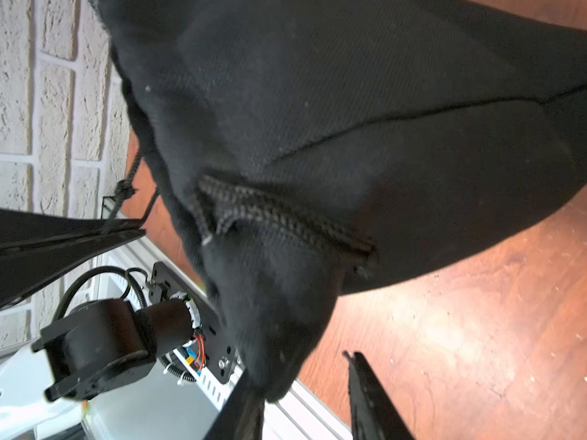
Q1. does the spot at pixel (122, 317) exceed 600 mm in distance from the camera
(a) No (b) Yes
A1. a

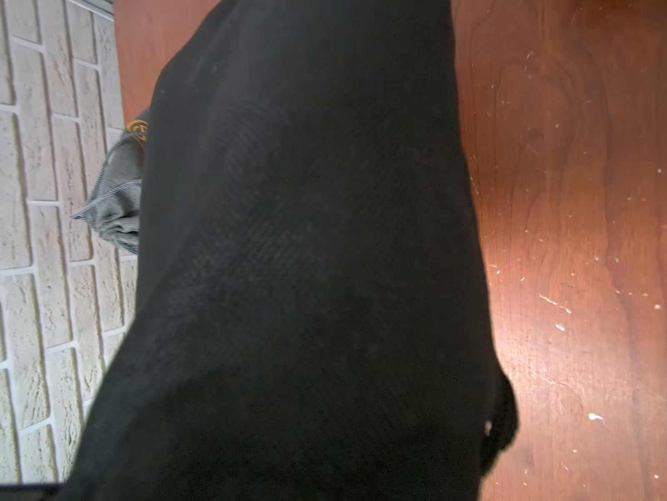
Q2. does the spot at pixel (7, 443) exceed 200 mm in distance from the camera
(a) Yes (b) No
A2. a

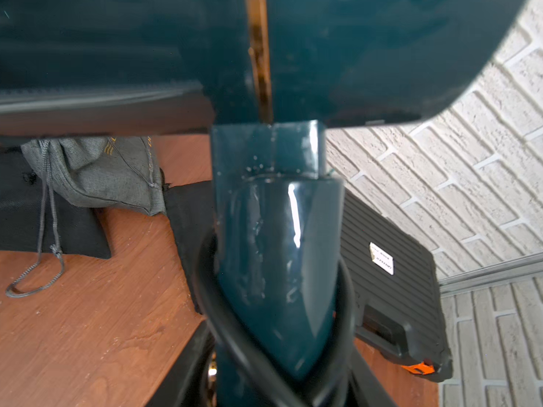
Q3. does the spot at pixel (17, 370) exceed 200 mm in distance from the camera
(a) No (b) Yes
A3. b

